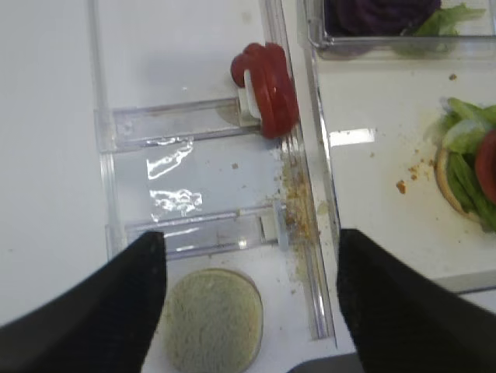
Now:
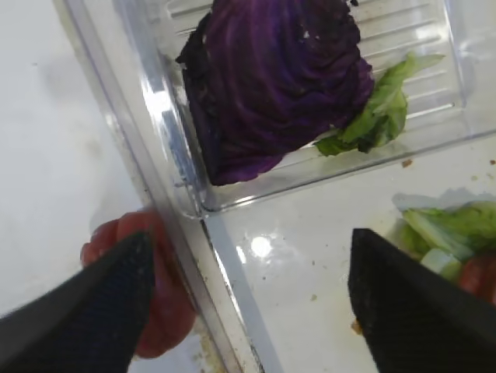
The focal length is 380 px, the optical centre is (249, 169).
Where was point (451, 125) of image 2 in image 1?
[485, 60]
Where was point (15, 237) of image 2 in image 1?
[179, 59]
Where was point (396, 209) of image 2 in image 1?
[441, 107]
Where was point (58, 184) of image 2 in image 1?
[217, 34]
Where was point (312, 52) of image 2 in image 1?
out of view
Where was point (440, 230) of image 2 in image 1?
[474, 111]
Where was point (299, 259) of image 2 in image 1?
[366, 124]
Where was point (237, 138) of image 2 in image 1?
[348, 18]
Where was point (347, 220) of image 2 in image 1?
[406, 106]
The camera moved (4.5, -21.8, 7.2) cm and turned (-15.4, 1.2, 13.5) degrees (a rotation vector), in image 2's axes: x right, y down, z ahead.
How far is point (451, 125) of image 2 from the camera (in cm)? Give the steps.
Match in image 1: (485, 60)
Lens distortion: small
With the camera's turn undone = (485, 60) rotated by (15.4, -1.2, -13.5) degrees = (459, -122)
Shift in y = -122 - 125 = -247 px
Pixels from centre = -122 - 169 = -291 px
Depth = (focal length * move down - pixels from centre * move ahead) / shift = (380 * (-21.8) - (-291) * 7.2) / (-247) = (-8284 - (-2095.2)) / (-247) = -6188.8 / (-247) = 25.1 cm
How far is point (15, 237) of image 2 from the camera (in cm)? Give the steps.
Match in image 1: (179, 59)
Lens distortion: small
With the camera's turn undone = (179, 59) rotated by (15.4, -1.2, -13.5) degrees = (122, -40)
Shift in y = -40 - 237 = -277 px
Pixels from centre = -40 - 169 = -209 px
Depth = (focal length * move down - pixels from centre * move ahead) / shift = (380 * (-21.8) - (-209) * 7.2) / (-277) = (-8284 - (-1504.8)) / (-277) = -6779.2 / (-277) = 24.5 cm
